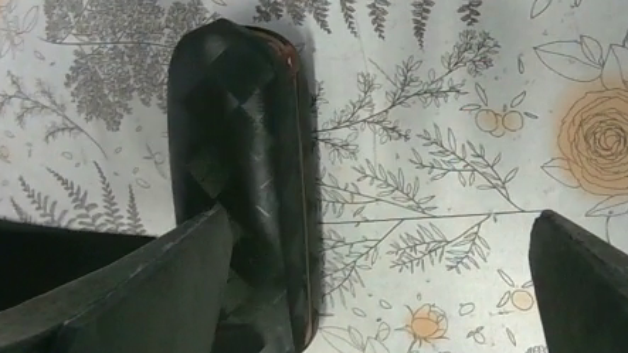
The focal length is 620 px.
Quick one: depth of the cloth at (623, 0)?
A. 11.2cm
B. 21.5cm

B

What's the sideways correction so the jaws line up with the cloth at (623, 0)?
A. right 8.6cm
B. left 8.6cm

A

